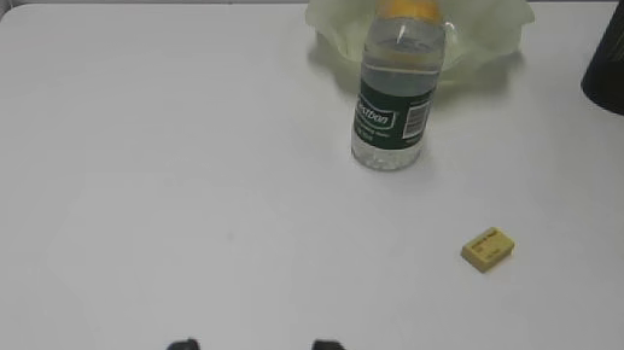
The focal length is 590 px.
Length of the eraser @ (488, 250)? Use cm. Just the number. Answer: 3.6
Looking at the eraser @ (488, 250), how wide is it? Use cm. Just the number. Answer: 2.4
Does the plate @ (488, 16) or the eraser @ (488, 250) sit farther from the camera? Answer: plate
